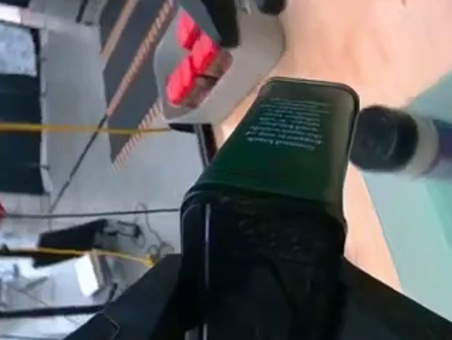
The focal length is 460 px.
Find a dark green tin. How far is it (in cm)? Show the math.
Pixel: (266, 243)
Endpoints: (181, 239), (341, 254)
Apparent size = √((341 − 181)² + (254 − 239)²) = 161 px
Physical size ≈ 3.0 cm
Distance = focal length × physical size ÷ apparent size = 460 × 3.0 ÷ 161 = 8.6 cm
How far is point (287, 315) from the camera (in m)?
0.091
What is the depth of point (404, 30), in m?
0.413
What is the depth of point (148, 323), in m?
0.070
